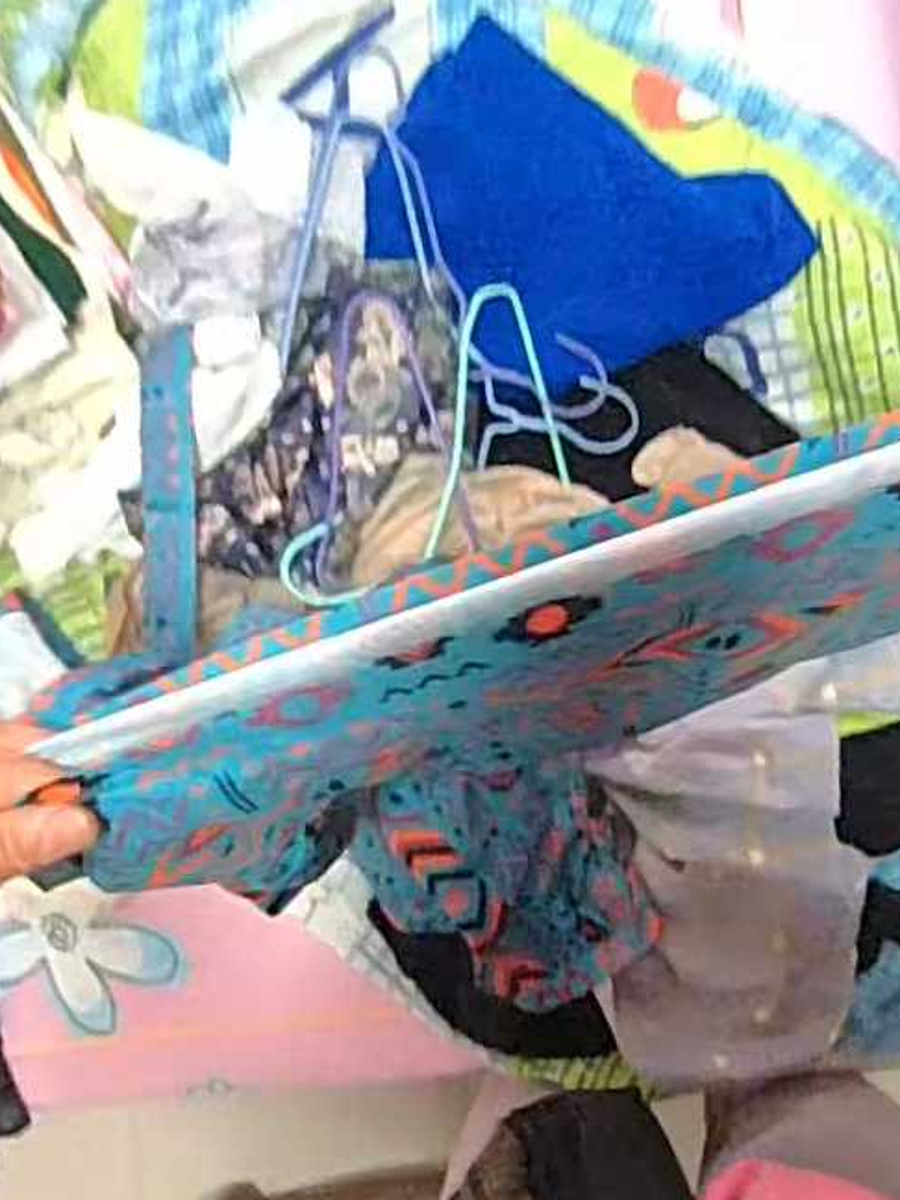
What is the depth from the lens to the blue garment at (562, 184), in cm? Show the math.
Opposite edges: (418, 81), (785, 287)
Physical size across the line of sight ≈ 27.5 cm
Apparent size = sqrt((785 - 418)^2 + (287 - 81)^2) = 421 px
Focal length ≈ 1130 px
Depth = focal length * physical size / apparent size = 1130 * 27.5 / 421 = 73.8 cm
